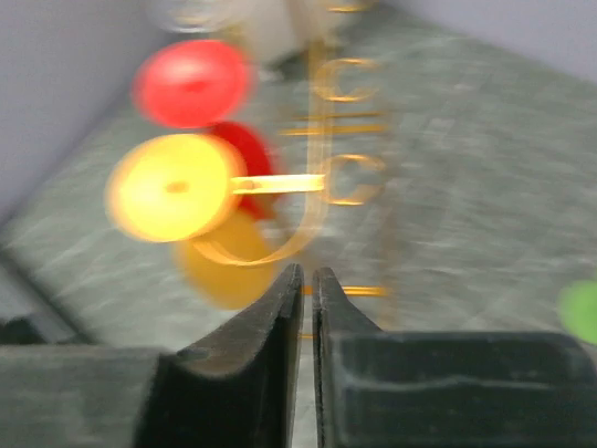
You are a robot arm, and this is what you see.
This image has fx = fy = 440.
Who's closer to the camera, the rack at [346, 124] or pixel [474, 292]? pixel [474, 292]
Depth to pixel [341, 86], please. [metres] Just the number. 0.693
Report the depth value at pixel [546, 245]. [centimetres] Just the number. 52.9
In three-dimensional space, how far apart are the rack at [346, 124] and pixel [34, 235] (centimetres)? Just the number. 52.9
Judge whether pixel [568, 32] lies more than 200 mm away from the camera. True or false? true
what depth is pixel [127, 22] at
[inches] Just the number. 29.9
